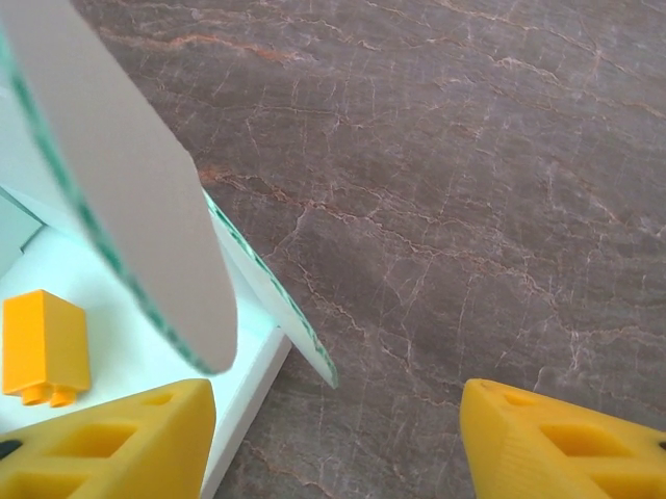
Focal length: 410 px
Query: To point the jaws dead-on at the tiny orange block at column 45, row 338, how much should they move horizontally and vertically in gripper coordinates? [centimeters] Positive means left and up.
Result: (+11, -3)
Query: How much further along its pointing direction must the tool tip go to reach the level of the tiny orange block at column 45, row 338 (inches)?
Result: 2
